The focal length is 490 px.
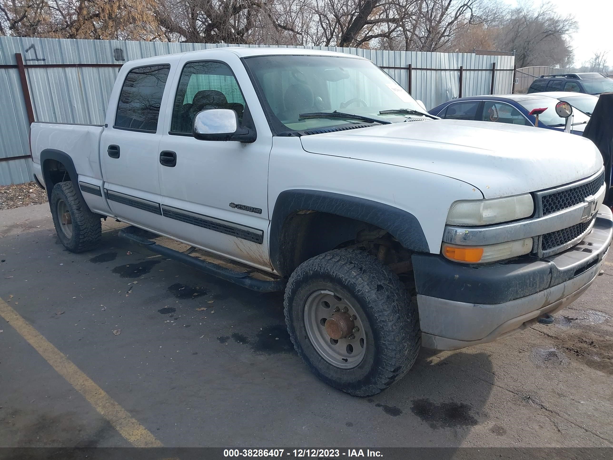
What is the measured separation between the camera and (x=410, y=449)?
2.60m

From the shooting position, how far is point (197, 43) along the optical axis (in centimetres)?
1431

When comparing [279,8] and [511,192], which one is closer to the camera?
[511,192]

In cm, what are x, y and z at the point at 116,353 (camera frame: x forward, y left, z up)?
(368, 141, -92)

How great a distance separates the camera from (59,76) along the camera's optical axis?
32.0 feet

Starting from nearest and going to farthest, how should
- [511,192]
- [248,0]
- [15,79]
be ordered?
[511,192] → [15,79] → [248,0]

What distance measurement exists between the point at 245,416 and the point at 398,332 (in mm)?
1029

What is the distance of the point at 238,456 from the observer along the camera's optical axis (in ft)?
8.52

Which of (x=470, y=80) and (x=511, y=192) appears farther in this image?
(x=470, y=80)

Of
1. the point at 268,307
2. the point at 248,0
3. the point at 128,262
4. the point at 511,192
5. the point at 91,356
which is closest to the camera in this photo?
the point at 511,192

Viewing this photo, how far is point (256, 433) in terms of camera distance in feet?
9.02

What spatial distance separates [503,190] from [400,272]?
2.90 ft

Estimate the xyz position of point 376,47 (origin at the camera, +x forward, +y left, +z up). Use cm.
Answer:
(2317, -330, 857)

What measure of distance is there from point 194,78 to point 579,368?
11.6 ft

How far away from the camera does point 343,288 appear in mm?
2836

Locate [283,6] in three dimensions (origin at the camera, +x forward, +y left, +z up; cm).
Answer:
(1661, 77, 752)

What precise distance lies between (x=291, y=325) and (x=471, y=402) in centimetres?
120

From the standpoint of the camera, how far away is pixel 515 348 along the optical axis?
3.59 m

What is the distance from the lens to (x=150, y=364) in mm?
3508

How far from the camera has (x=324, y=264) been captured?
2.93 metres

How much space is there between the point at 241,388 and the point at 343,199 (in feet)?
4.61

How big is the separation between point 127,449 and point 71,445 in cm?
33
